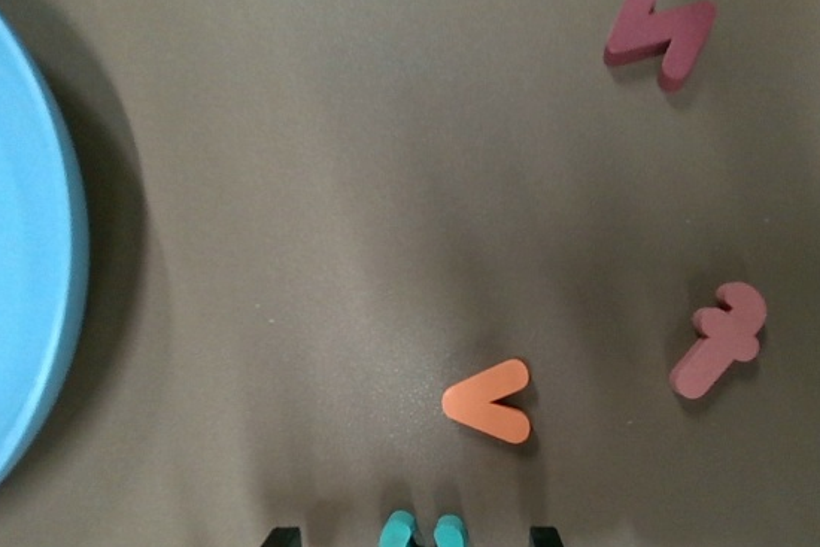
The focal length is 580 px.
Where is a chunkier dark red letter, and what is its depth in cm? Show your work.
Pixel: (658, 33)
Opposite edges: (618, 17), (700, 51)
Size in the image = sqrt((700 - 618)**2 + (51 - 17)**2) = 89 px
Real size ~ 2.4 cm
Depth = focal length * real size / size in the image = 580 * 2.4 / 89 = 15.6 cm
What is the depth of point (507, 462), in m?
0.16
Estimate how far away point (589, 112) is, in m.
0.16
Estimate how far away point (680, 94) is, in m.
0.16
